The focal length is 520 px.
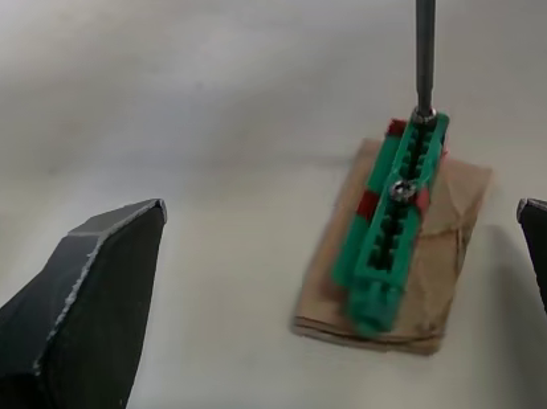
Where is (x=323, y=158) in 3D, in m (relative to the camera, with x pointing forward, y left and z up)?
(0.123, -0.012, 0.011)

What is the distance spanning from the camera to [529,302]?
0.320 ft

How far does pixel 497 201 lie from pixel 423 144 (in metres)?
0.020

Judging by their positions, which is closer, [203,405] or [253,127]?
[203,405]

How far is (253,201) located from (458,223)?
4.5cm

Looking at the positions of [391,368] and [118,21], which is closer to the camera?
[391,368]

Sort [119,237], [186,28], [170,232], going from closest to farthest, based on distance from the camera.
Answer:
[119,237] < [170,232] < [186,28]

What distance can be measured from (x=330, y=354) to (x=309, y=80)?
0.255 feet

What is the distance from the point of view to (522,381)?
8.9cm

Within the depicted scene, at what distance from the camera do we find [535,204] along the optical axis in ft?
0.302

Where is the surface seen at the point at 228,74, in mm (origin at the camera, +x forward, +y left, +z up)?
(148, 13, 37)

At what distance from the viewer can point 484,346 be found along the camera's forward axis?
0.093m

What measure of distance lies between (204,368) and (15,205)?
0.061 metres

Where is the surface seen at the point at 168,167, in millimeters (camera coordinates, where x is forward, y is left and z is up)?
(127, 25, 9)

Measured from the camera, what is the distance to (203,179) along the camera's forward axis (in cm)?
12.3

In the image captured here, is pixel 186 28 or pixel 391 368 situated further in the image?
pixel 186 28

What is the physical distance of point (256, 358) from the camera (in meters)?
0.095

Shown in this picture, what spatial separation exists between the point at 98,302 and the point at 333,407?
4.4cm

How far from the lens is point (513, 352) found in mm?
92

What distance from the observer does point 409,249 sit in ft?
0.328

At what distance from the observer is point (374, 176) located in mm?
114

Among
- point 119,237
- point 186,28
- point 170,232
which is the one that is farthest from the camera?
point 186,28
